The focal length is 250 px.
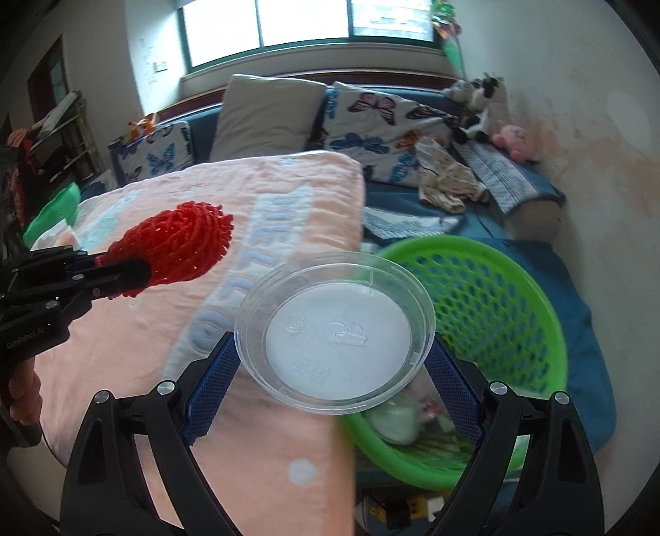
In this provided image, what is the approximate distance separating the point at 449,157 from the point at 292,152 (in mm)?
692

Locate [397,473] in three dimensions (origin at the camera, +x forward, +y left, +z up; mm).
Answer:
(136, -48, -153)

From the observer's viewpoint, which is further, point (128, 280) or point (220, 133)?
point (220, 133)

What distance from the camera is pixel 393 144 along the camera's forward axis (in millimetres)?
982

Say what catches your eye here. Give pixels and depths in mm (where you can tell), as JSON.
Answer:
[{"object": "green basket", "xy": [487, 330], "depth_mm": 315}, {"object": "clear plastic lid", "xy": [334, 337]}]

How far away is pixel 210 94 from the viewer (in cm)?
124.4

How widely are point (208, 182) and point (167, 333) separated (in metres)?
0.36

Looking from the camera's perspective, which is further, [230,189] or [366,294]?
[230,189]

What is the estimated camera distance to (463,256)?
0.945 feet

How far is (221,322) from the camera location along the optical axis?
0.25 meters

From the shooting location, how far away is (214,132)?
1.11 metres

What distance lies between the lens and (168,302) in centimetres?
26.6

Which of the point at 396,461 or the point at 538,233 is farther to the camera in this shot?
the point at 538,233

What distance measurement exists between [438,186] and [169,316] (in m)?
0.94

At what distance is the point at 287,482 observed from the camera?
5.52 inches

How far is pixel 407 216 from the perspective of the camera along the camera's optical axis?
0.83 meters

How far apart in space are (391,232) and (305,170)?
39.7 cm

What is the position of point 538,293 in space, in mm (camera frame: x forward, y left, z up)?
(231, -250, -34)
